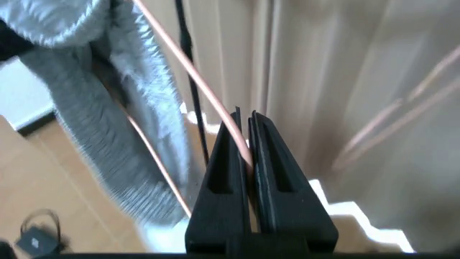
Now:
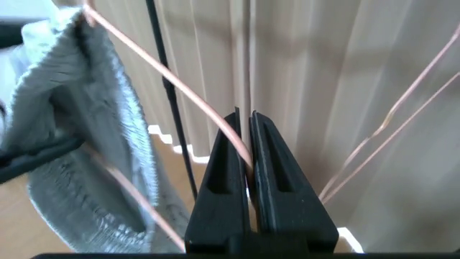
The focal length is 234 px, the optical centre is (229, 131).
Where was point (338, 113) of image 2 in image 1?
[364, 85]
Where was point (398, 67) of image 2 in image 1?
[443, 32]
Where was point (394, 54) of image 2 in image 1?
[440, 16]
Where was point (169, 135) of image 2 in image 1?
[185, 104]
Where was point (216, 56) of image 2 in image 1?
[236, 19]
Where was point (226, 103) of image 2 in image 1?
[243, 72]
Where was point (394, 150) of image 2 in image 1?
[423, 126]
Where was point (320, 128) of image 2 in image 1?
[344, 101]
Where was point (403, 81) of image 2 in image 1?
[446, 49]
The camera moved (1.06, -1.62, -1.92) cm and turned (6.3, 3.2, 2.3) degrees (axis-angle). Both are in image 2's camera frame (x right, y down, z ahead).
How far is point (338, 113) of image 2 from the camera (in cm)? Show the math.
Same point in image 1: (364, 85)
Lens distortion: small
With the camera's turn undone = (364, 85) rotated by (-6.3, -3.2, -2.3) degrees = (344, 107)
Parallax in x = 344 - 338 = 6 px, too small to triangulate
Estimated depth ≈ 69.5 cm
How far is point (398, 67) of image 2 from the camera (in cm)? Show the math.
Same point in image 1: (443, 32)
Lens distortion: small
With the camera's turn undone = (443, 32) rotated by (-6.3, -3.2, -2.3) degrees = (409, 57)
Parallax in x = 409 - 398 = 11 px
Pixels from centre = 409 - 229 = 180 px
Depth = (focal length * move right - pixels from centre * move ahead) / parallax = (234 * 1.06 - 180 * (-1.92)) / 11 = (248.04 - (-345.6)) / 11 = 593.64 / 11 = 54.0 cm
